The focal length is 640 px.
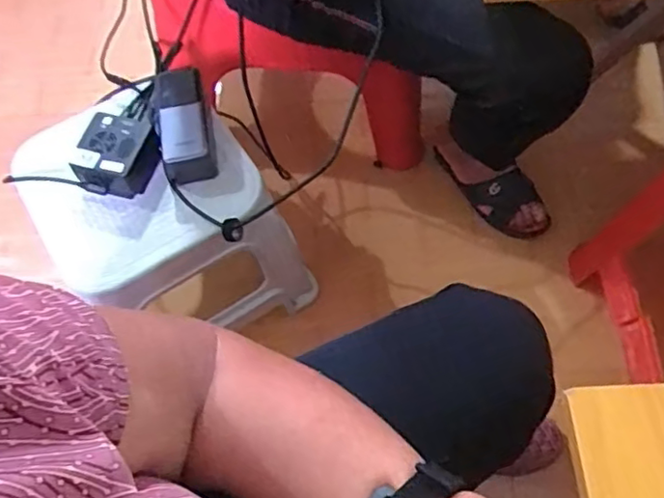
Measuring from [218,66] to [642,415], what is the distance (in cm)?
76.5

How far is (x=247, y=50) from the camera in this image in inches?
35.54

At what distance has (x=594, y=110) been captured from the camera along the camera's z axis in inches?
44.85

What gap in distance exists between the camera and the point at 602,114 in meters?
1.13

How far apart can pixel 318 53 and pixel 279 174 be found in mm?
287

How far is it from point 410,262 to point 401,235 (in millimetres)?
52

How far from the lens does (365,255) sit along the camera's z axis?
1026mm

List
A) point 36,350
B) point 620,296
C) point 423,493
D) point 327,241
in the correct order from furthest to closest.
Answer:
point 327,241, point 620,296, point 423,493, point 36,350

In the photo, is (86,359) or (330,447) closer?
(86,359)

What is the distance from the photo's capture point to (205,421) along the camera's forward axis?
0.33m

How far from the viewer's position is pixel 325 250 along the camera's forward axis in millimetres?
1031

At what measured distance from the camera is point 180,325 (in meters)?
0.36

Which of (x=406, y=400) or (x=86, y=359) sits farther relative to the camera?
(x=406, y=400)

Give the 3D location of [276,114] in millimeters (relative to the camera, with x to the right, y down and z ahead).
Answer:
(-92, -222, 1048)

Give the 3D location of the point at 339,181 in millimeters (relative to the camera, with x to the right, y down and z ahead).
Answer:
(12, -114, 1077)

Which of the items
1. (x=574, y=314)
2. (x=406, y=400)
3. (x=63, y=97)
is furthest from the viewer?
(x=63, y=97)

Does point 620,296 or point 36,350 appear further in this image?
point 620,296

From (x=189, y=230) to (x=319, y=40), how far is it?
30.5 cm

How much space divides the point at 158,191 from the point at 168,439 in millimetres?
482

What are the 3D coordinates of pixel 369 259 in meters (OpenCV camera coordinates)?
(0.060, 0.016, 1.019)

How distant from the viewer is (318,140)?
110.1cm

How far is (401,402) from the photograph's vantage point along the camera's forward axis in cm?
45.8

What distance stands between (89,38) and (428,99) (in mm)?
645
